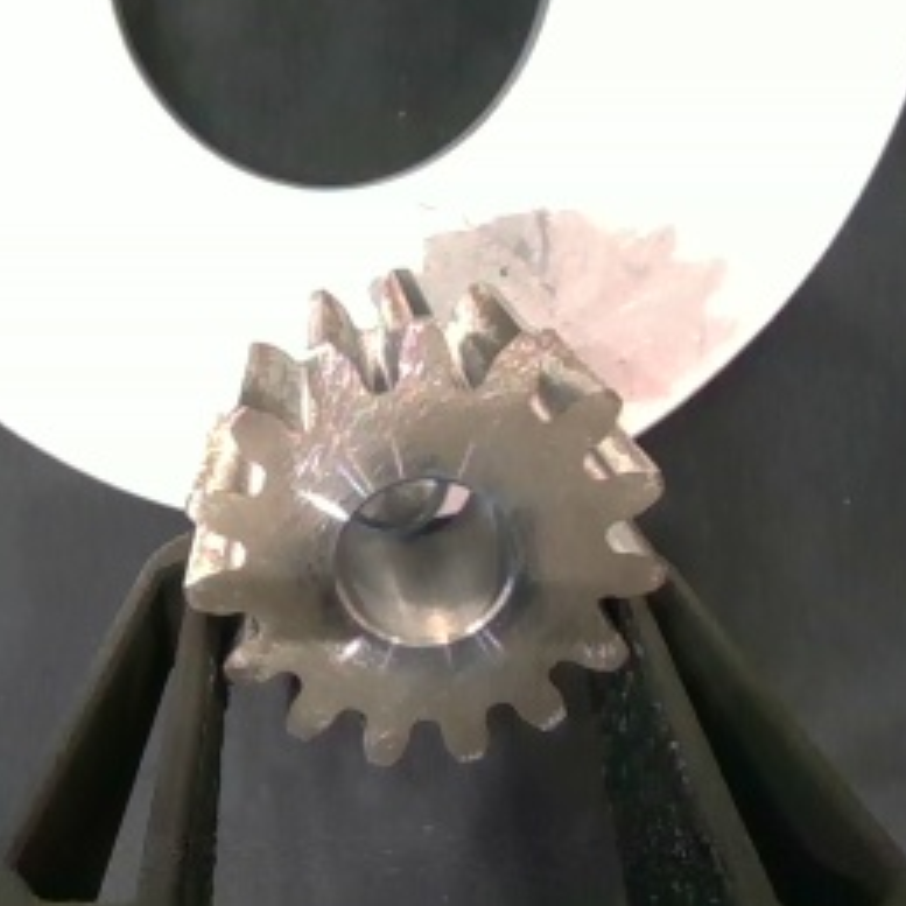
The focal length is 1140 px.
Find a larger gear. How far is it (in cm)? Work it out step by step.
Location: (428, 480)
Edges: (280, 673), (573, 358)
Size in the image = sqrt((573 - 280)**2 + (673 - 358)**2) = 430 px
Actual size ~ 3.9 cm
Distance from the camera = focal length * actual size / size in the image = 1140 * 3.9 / 430 = 10.3 cm
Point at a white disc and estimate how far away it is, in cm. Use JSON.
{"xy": [78, 257], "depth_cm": 14.1}
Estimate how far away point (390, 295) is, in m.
0.110
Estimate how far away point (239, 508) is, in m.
0.099
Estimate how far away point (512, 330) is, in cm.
10.3
